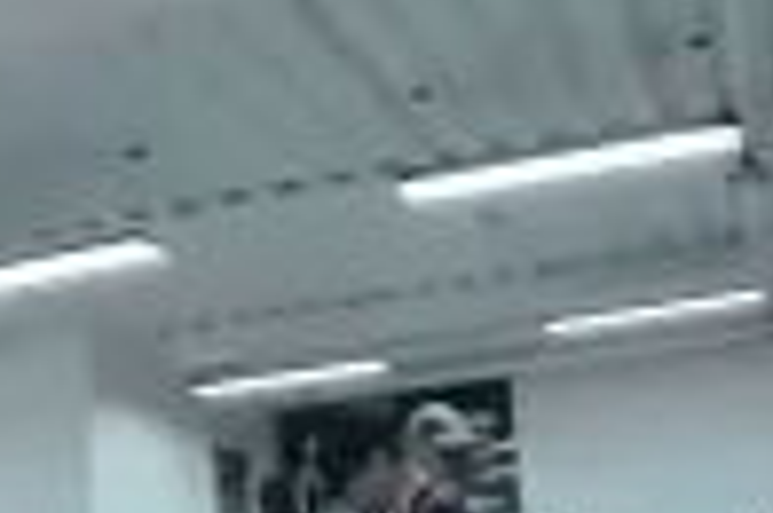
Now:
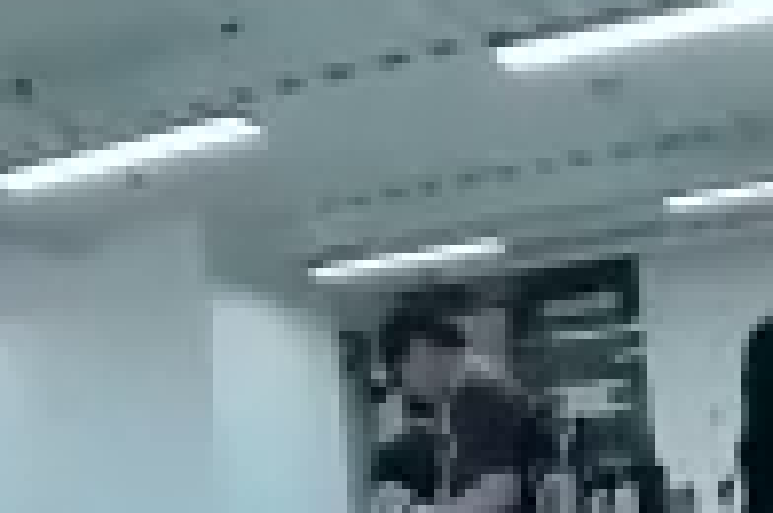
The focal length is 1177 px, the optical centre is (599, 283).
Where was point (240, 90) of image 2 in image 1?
[138, 212]
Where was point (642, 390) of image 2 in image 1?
[517, 508]
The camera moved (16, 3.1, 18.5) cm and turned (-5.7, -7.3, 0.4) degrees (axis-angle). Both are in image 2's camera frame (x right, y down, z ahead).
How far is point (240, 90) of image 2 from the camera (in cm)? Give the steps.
In image 1: (138, 212)
Lens distortion: too large to triangulate
Depth ≈ 497.0 cm
